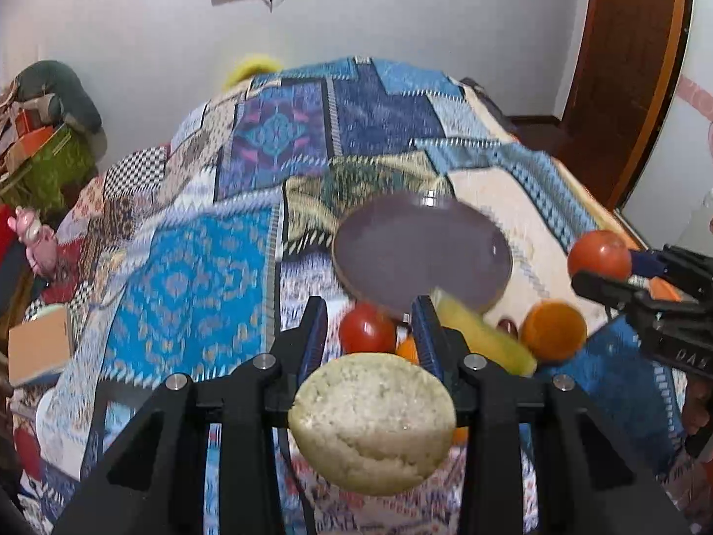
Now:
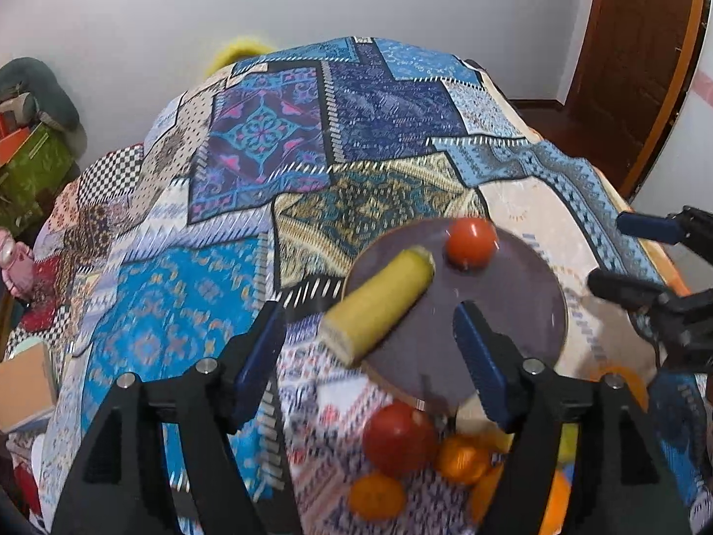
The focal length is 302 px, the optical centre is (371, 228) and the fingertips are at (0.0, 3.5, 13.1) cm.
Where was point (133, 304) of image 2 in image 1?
[167, 253]
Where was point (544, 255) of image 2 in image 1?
[498, 221]
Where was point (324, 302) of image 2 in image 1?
[319, 248]
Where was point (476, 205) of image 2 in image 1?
[444, 185]
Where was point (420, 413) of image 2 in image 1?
[382, 313]
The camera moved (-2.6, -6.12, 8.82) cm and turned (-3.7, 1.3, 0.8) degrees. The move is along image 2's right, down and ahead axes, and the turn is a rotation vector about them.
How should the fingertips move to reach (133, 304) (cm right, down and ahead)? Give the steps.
Same point in image 1: (167, 253)
Lens distortion: too large to triangulate
Depth ≈ 22.8 cm
Right of the camera ≈ -24.2 cm
Down from the camera ≈ 7.8 cm
From the fingertips = (right, down, depth) - fingertips = (-24.2, 7.8, 22.8) - (0.0, 3.5, 13.1) = (-24.2, 4.3, 9.7) cm
If I closed now, would that point be between the fingertips? no
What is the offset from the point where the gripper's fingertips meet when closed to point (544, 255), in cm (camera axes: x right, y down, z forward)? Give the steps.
Same point in image 1: (498, 221)
Lens distortion: too large to triangulate
Depth ≈ 27.7 cm
Right of the camera ≈ 18.0 cm
Down from the camera ≈ 2.8 cm
From the fingertips = (right, down, depth) - fingertips = (18.0, 2.8, 27.7) - (0.0, 3.5, 13.1) = (18.0, -0.7, 14.6) cm
If I closed now, would that point be between the fingertips? no
